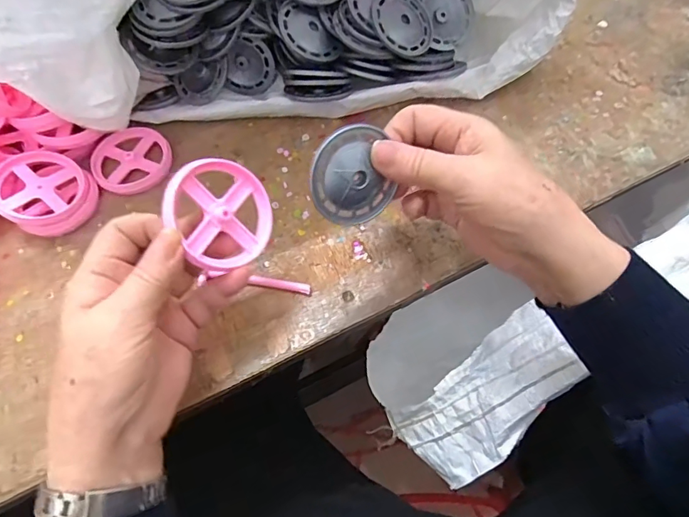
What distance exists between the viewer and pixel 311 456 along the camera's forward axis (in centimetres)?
44.8

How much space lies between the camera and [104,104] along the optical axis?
34.7cm

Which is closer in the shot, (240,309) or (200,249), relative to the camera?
(200,249)

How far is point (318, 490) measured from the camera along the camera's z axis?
1.373 feet

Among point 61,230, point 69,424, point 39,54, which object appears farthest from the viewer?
point 61,230

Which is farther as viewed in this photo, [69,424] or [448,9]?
[448,9]

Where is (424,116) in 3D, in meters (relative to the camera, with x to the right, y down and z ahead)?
(0.048, -0.084, 0.274)

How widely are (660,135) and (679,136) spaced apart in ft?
0.049

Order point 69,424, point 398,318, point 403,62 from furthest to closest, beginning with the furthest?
point 398,318 > point 403,62 > point 69,424

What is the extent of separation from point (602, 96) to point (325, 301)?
0.310 meters

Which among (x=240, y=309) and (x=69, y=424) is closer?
(x=69, y=424)

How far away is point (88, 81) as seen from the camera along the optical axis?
32.9cm

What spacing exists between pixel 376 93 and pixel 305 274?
0.556 ft

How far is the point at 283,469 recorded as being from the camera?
42.7 centimetres

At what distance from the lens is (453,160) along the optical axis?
9.81 inches

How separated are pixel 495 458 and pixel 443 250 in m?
0.176

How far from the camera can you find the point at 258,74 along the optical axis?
41.5 cm

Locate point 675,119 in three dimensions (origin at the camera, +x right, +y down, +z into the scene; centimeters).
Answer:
(28.2, -11.8, 39.6)

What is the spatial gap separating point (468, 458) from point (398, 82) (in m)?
0.330

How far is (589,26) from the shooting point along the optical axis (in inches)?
18.16

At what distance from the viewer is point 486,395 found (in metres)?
0.376

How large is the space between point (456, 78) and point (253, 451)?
378 mm

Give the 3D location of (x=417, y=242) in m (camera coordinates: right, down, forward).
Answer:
(0.055, -0.012, 0.349)
